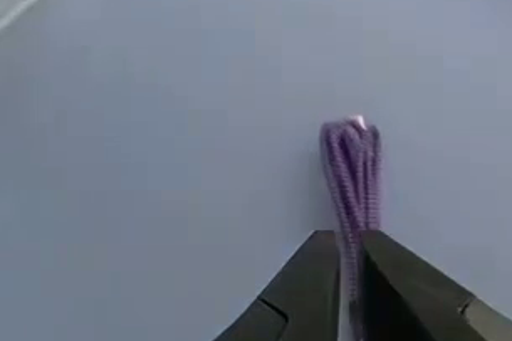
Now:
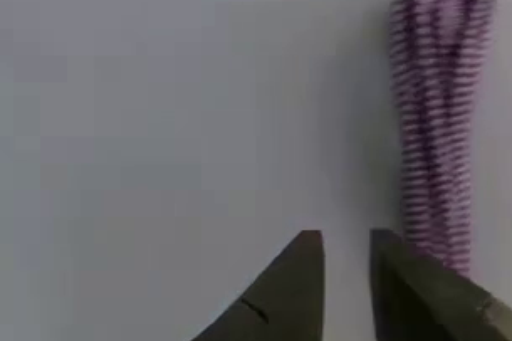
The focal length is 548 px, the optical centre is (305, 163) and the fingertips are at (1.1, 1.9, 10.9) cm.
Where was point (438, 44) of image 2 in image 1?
[353, 157]
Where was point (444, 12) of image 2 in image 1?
[352, 142]
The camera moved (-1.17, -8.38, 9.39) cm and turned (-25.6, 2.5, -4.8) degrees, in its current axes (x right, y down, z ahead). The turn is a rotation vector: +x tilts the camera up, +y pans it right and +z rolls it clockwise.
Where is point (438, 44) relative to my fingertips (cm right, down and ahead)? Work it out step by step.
Match in image 1: (353, 157)
Lens distortion: small
Corrected for the turn = (353, 157) rotated by (25.6, -2.5, 4.8) degrees = (344, -103)
Parallax in y = -103 - 44 = -147 px
Pixels from centre = -103 - 163 = -266 px
Depth = (focal length × move down - pixels from centre × move ahead) / parallax = (548 × (-8.38) - (-266) × 9.39) / (-147) = (-4592.24 - (-2497.74)) / (-147) = -2094.5 / (-147) = 14.2 cm
Right of the camera = (x - centre x) × depth / focal length = (438 - 305) × 14.2 / 548 = 3.4 cm
Down from the camera = (y - centre y) × depth / focal length = (44 - 163) × 14.2 / 548 = -3.1 cm
Offset = (right, down, depth) - fingertips = (3.4, -3.1, 14.2) - (1.1, 1.9, 10.9) = (2.3, -5.0, 3.3) cm
Between the fingers? no
